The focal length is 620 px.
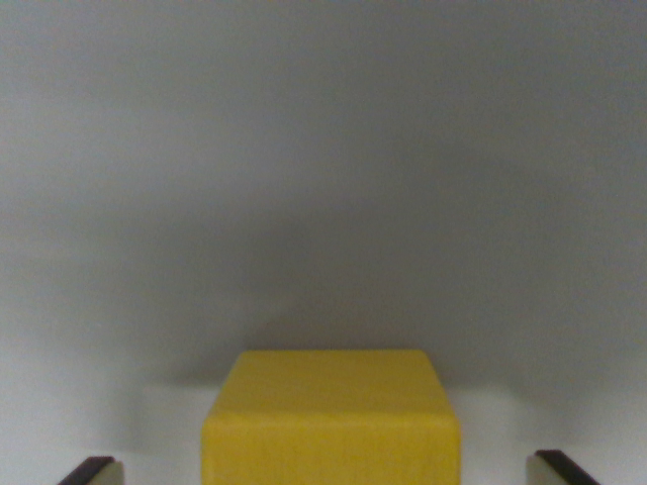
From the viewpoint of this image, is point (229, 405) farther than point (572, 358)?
No

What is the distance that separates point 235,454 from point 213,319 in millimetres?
45

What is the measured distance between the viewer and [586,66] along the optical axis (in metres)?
0.13

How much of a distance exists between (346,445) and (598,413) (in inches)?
2.85

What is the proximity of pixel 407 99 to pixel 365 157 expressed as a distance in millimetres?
15

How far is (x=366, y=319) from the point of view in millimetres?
141

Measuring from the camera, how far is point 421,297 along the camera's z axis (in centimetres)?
14.0

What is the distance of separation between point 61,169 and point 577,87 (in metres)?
0.11

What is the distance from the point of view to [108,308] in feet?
0.46

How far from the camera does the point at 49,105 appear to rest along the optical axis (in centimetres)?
13.5

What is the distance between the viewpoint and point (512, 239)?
5.46 inches

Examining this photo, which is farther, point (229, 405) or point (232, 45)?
point (232, 45)

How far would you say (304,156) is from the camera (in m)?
0.14

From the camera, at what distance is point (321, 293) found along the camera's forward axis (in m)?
0.14

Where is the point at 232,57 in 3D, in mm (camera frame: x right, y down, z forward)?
(-21, -42, 134)

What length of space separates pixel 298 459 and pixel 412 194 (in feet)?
0.21

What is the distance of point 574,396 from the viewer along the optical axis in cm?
14.3

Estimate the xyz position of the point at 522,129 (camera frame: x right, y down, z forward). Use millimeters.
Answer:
(42, -26, 136)

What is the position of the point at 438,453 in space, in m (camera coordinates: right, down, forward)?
(0.018, 0.034, 0.102)

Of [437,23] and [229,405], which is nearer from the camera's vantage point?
[229,405]

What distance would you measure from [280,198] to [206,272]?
0.02 meters
